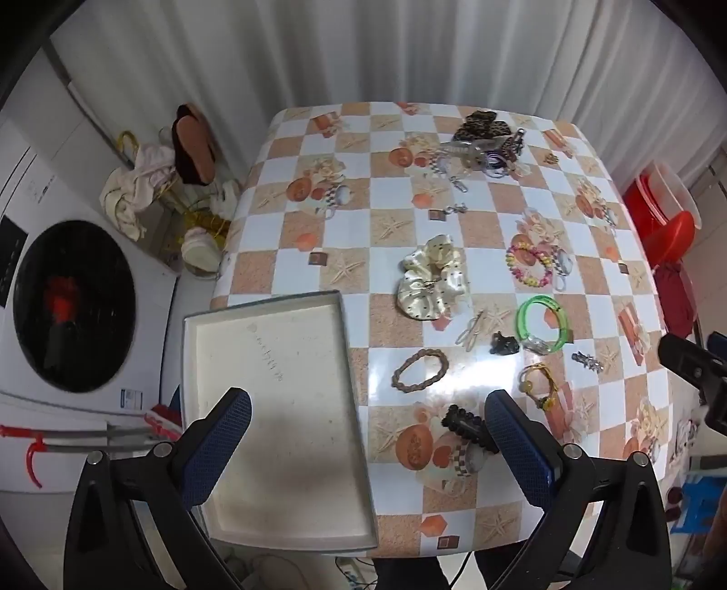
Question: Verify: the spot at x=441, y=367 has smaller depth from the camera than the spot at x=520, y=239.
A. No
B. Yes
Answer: B. Yes

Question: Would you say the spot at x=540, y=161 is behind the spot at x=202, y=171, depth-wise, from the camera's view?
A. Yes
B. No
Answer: B. No

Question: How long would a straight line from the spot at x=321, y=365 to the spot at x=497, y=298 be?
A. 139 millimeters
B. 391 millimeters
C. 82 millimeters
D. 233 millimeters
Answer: D. 233 millimeters

